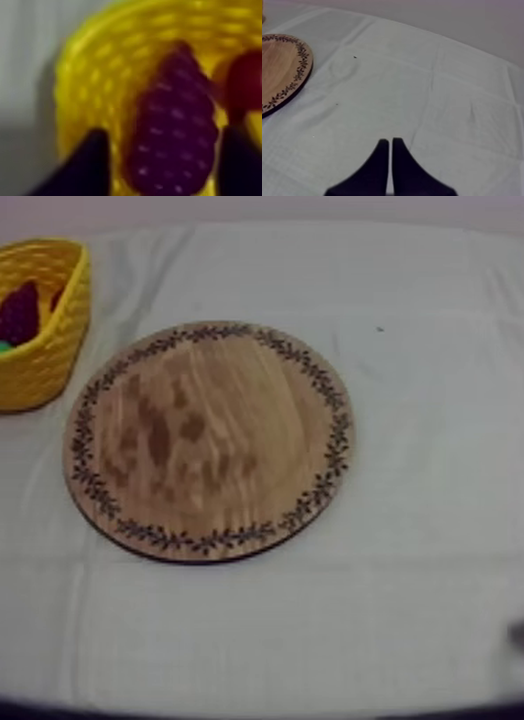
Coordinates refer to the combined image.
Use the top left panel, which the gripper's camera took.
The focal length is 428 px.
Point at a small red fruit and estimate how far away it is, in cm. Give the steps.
Position in the image: (257, 79)
Opposite edges: (244, 53), (261, 109)
Apparent size = √((261 - 244)² + (109 - 53)²) = 59 px
True size ≈ 4.5 cm
Depth = focal length × true size / apparent size = 428 × 4.5 / 59 = 32.6 cm
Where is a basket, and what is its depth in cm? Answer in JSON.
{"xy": [103, 46], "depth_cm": 26.9}
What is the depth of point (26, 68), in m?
0.362
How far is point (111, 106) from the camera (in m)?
0.293
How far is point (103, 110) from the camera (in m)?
0.283
